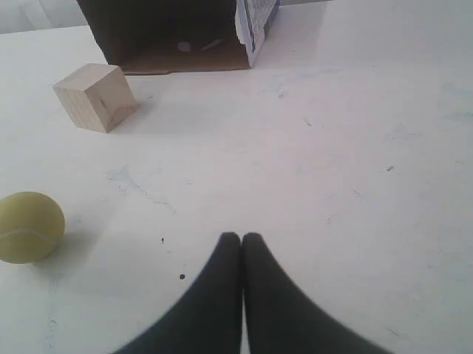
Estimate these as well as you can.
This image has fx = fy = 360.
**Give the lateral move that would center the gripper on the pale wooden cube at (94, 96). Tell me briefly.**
Roughly 16.3 cm left.

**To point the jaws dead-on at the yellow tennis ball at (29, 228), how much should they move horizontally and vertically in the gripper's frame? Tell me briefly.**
It's 15.6 cm left and 7.3 cm down.

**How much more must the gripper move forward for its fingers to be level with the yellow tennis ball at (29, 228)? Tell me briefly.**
Close to 14.7 cm.

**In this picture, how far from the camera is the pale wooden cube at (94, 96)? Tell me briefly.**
It's roughly 43.6 cm from the lens.

